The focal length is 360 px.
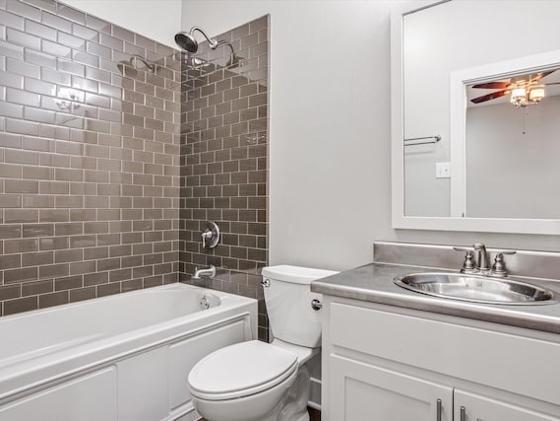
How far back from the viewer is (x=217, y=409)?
4.43 ft

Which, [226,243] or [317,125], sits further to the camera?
[226,243]

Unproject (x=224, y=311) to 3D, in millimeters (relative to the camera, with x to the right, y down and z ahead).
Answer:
(-308, 562, 2006)

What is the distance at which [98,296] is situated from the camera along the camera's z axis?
2306 mm

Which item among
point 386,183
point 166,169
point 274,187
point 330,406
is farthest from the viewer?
point 166,169

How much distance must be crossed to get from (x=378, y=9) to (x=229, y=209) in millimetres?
1452

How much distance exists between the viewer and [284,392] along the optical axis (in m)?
1.55

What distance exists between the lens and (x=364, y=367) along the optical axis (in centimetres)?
124

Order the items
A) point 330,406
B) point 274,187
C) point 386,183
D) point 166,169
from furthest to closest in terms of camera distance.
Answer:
point 166,169 > point 274,187 > point 386,183 > point 330,406

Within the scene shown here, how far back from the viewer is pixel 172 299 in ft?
8.29

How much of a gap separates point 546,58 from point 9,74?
2.53 metres

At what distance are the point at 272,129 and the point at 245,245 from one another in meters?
0.77

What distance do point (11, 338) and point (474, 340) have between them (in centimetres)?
214

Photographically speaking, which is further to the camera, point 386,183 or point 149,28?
point 149,28

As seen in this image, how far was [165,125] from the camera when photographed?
8.78 feet

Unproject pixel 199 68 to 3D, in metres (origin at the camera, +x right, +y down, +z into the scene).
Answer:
(-0.59, -1.05, 2.64)

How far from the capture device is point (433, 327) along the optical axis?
1094mm

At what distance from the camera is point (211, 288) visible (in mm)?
2542

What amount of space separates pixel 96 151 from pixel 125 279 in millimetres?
864

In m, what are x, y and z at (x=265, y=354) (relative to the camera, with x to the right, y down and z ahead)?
(-0.07, 0.67, 1.68)

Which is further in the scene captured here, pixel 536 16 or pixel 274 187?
pixel 274 187

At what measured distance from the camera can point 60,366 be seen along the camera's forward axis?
135 centimetres

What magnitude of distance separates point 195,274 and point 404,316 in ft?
5.10
